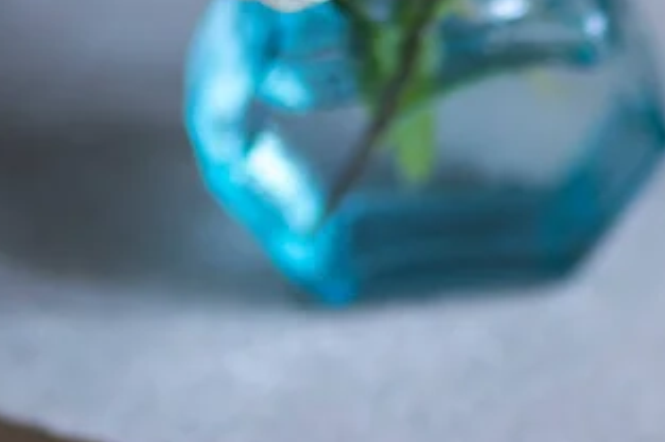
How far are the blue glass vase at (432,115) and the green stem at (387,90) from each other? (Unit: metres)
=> 0.009
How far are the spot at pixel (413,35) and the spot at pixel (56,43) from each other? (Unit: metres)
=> 0.101
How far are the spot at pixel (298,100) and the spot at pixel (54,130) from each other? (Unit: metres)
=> 0.073
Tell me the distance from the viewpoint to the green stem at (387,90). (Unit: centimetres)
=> 50.3
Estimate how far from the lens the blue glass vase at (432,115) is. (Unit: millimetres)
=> 507
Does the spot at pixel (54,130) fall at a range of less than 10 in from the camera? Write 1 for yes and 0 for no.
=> 0
